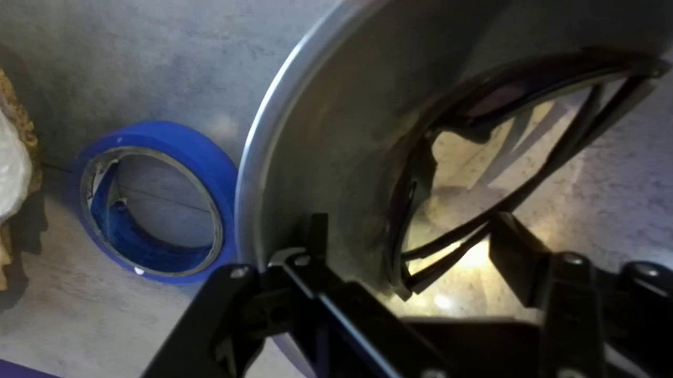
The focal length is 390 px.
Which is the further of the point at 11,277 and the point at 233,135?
the point at 11,277

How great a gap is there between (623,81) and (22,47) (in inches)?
11.33

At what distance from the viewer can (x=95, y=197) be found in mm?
219

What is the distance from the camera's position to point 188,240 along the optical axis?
25.0 cm

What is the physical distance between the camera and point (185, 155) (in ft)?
0.641

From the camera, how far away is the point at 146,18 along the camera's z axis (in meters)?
0.189

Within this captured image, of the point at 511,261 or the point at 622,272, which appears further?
the point at 511,261

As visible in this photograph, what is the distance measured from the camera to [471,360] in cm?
8.3

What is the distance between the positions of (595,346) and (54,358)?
41.3 centimetres

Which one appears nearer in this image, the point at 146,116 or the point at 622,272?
the point at 622,272

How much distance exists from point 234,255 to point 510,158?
0.159m

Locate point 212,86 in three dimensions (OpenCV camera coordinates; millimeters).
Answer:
(-66, -54, 200)

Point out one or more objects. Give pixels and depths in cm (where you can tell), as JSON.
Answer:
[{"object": "blue tape roll", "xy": [207, 152], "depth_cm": 20.7}, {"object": "dark folded glasses", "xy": [537, 181]}]

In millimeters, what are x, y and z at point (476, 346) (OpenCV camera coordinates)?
(31, 35, 87)

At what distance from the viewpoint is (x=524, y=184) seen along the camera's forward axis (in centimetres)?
18.1

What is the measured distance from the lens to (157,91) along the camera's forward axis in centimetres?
20.5

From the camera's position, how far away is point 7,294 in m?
0.306

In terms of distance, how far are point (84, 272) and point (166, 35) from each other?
0.191 metres
